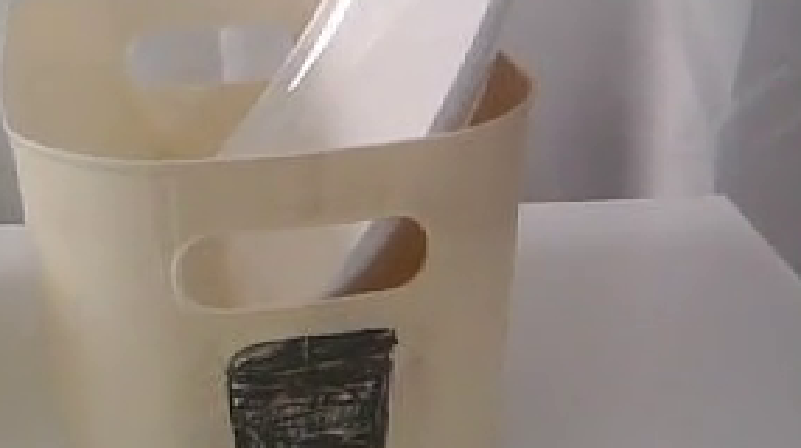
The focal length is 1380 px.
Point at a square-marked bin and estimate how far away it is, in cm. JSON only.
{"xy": [217, 415], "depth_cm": 44.1}
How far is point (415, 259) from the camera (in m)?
0.44
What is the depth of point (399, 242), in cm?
42.9
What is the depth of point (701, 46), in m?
0.76
